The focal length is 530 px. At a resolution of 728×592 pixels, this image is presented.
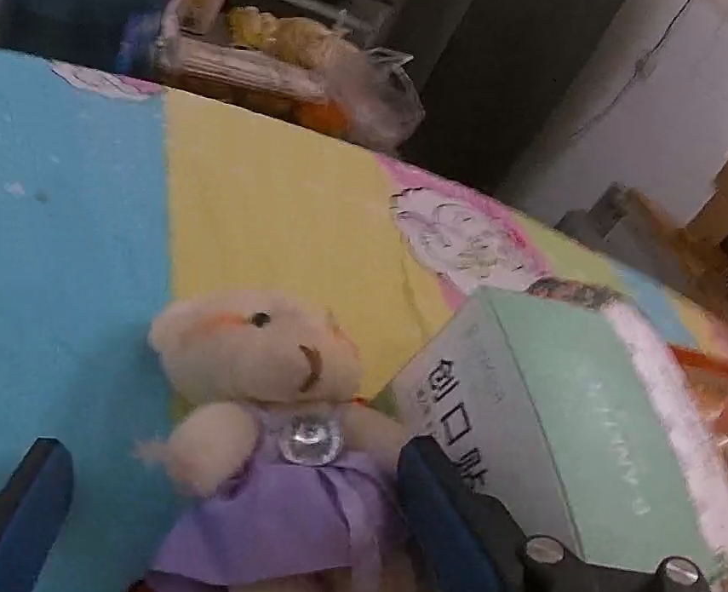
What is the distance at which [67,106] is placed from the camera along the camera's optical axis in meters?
0.20

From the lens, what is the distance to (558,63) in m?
1.74

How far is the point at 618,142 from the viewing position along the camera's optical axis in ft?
5.96

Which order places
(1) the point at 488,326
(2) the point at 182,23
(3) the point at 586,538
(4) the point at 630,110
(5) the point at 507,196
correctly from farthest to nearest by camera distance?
(5) the point at 507,196 > (4) the point at 630,110 > (2) the point at 182,23 > (1) the point at 488,326 > (3) the point at 586,538

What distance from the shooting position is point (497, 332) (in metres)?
0.12

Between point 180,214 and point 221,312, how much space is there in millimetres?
74

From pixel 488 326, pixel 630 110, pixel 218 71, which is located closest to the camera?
pixel 488 326

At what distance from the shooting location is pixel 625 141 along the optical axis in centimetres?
179.1

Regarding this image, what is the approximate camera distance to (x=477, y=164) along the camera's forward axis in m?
2.03

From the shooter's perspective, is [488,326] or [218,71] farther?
[218,71]

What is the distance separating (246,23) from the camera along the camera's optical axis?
45.45 inches

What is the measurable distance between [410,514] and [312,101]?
2.649 feet

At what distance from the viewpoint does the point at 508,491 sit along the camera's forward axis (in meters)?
0.10

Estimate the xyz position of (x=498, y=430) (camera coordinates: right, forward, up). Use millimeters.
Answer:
(31, 111, -29)

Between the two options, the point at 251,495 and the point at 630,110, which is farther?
the point at 630,110

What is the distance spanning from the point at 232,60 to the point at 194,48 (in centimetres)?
6.5

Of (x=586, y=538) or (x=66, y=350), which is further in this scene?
(x=66, y=350)

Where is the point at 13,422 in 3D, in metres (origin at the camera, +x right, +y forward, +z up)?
(-0.084, 0.105, -0.032)

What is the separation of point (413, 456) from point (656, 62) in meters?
2.15

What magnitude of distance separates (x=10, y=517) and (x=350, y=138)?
908 millimetres

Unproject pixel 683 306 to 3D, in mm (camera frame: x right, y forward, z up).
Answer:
(370, 516, -9)

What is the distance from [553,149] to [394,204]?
6.751 feet

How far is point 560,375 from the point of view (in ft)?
0.38
